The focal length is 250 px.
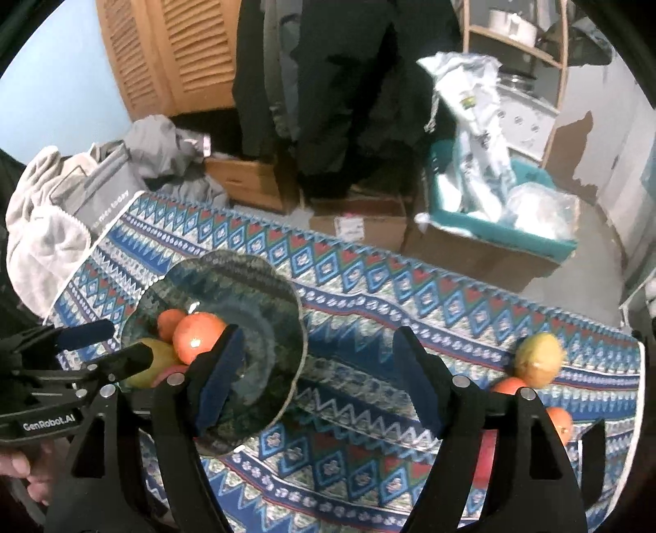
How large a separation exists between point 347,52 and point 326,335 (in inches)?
17.76

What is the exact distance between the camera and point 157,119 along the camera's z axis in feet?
2.046

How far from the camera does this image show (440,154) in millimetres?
488

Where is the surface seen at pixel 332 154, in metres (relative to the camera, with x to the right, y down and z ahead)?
(0.033, -0.235, 0.504)

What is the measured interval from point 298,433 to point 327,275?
0.188m

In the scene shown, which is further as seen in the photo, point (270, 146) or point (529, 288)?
point (529, 288)

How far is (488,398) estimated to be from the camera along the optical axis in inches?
2.47

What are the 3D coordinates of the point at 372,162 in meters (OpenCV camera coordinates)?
(0.139, -0.261, 0.595)

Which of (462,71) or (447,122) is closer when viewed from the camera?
(462,71)

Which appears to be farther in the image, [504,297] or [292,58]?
[292,58]

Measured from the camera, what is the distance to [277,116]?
0.503 metres

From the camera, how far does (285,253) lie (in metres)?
0.337

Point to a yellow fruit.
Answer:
[538, 359]

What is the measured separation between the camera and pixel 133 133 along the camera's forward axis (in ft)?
1.919

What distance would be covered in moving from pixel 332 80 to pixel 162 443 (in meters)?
0.500

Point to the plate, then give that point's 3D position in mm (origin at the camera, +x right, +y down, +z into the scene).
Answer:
[267,287], at (-59, 26, 293)

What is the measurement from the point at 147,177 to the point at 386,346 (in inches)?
33.11

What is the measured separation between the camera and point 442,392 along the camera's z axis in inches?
2.59

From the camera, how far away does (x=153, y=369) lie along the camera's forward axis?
21.0 centimetres
